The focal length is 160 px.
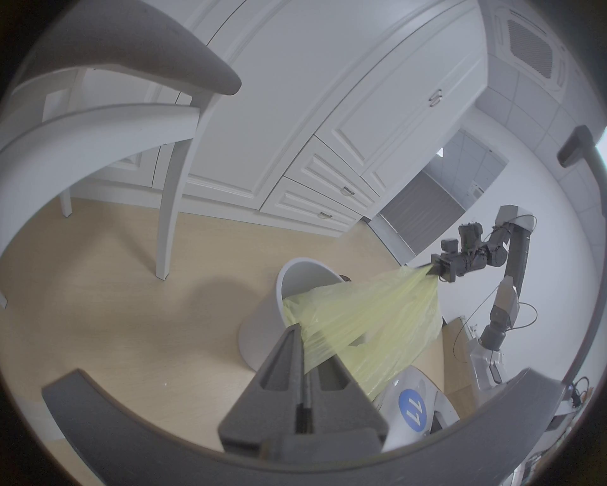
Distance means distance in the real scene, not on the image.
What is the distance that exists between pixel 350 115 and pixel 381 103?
16.4 cm

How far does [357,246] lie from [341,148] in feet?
3.434

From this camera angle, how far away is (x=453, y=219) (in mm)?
4388

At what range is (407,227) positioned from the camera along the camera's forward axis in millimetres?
5099

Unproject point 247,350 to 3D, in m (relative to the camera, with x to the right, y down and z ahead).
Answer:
(-0.123, 0.232, 0.307)

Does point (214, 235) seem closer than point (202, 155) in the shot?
No

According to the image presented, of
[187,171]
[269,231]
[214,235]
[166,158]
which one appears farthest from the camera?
[269,231]

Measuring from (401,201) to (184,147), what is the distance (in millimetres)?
6329

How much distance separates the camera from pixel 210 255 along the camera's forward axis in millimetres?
475

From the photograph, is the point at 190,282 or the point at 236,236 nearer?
the point at 190,282

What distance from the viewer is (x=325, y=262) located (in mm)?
909

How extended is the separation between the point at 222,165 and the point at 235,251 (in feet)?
0.949

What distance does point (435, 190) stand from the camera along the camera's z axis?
15.530ft

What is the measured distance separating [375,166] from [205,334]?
977 millimetres

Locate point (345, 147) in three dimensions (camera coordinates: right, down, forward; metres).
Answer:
(0.169, -0.387, 0.592)

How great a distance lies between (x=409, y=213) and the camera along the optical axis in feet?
16.648

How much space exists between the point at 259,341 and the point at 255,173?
0.494 metres

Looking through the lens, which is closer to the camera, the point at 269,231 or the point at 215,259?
the point at 215,259

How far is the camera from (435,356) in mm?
1036

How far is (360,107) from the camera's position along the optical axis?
0.463 meters

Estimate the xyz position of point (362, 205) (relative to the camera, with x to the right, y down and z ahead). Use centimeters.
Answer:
(38.6, -25.3, 103.2)

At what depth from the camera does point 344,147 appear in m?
0.587

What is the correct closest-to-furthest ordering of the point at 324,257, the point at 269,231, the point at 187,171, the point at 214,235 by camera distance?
the point at 187,171 → the point at 214,235 → the point at 269,231 → the point at 324,257
